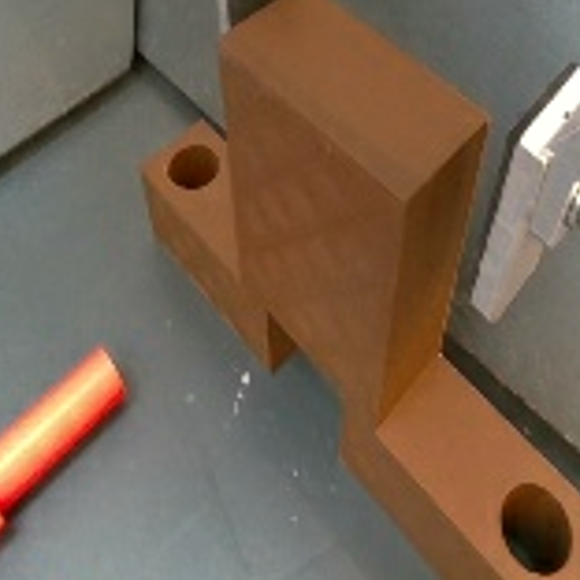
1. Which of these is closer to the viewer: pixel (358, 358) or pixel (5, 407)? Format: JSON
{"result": "pixel (358, 358)"}
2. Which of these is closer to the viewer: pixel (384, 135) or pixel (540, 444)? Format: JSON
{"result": "pixel (384, 135)"}
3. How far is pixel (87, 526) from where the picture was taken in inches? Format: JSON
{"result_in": 7.4}
